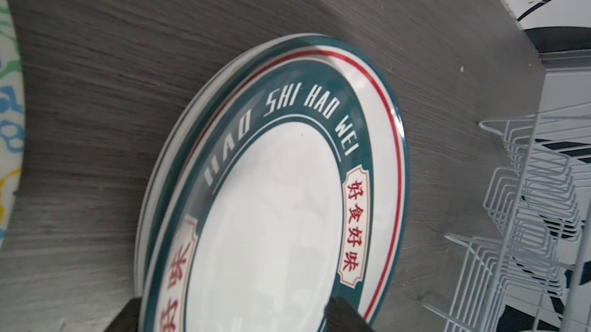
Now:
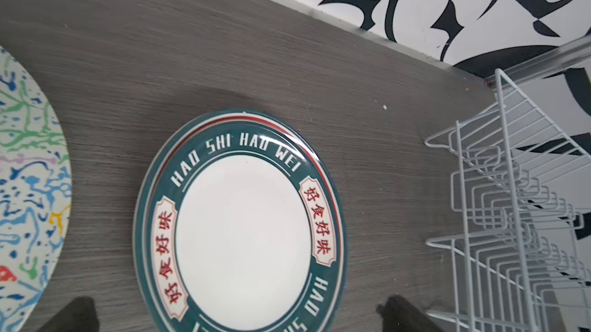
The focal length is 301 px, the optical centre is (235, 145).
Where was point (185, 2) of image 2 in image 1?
out of view
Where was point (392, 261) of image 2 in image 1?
[411, 252]
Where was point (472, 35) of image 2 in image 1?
[576, 1]
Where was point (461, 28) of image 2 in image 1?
out of view
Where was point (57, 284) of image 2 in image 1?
out of view
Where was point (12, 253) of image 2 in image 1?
out of view
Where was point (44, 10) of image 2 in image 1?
out of view
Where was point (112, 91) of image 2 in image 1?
out of view
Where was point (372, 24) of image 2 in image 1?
out of view
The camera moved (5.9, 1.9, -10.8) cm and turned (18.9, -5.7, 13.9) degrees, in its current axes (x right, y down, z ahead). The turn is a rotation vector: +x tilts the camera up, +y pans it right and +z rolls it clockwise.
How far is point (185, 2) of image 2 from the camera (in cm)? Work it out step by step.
In image 1: out of view, so can't triangulate
Depth ≈ 31.9 cm
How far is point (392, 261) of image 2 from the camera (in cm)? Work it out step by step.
In image 1: (411, 252)
Lens distortion: small, but non-square pixels can throw off triangulation
Depth ≈ 36.5 cm
